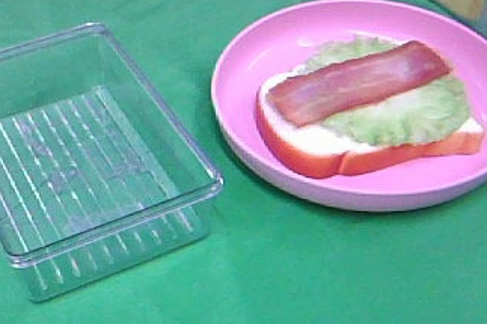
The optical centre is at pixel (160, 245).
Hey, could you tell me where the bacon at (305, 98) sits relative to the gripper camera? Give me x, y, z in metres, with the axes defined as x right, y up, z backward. (0.098, 0.099, -0.503)
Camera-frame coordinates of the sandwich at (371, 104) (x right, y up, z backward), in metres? (0.143, 0.095, -0.502)
